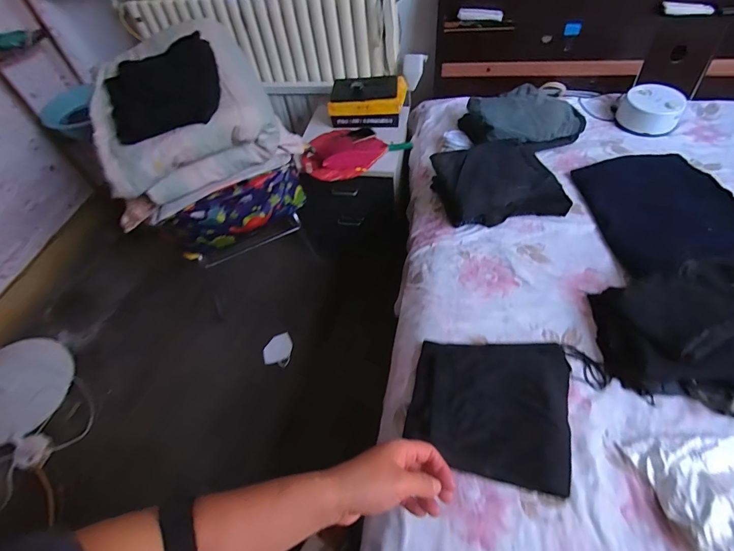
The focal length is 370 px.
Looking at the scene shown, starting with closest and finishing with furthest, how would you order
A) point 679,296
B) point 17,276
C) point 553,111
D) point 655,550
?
1. point 655,550
2. point 679,296
3. point 553,111
4. point 17,276

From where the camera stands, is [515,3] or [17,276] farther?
[17,276]

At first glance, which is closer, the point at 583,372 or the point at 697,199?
the point at 583,372

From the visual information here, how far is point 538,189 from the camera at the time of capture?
1.14m

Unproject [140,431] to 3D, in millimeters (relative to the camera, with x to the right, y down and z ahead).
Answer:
(-902, 619, 1486)

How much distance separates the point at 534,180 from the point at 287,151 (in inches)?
31.36

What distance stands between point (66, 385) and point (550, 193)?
74.05 inches

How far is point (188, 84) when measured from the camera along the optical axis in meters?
1.11

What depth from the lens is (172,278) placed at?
178.7 cm

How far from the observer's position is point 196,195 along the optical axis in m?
1.12

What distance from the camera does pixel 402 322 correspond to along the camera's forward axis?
1055 millimetres

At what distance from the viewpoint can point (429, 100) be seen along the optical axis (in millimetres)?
1686

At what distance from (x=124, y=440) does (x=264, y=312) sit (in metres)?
0.71

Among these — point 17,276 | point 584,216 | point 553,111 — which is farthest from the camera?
point 17,276

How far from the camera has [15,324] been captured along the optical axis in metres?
1.62

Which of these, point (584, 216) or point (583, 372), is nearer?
point (583, 372)

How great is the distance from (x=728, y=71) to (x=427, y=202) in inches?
50.96

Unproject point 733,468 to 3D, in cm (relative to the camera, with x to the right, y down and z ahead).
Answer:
(72.4, 38.2, 73.9)

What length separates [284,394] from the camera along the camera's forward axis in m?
1.68

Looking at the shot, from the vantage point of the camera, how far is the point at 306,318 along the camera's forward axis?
1.73 m

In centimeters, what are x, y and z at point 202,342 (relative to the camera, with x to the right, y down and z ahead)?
(-73.9, 29.9, 167.6)

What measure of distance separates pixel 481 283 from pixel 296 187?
28.86 inches

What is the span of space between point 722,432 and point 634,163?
88.3 cm
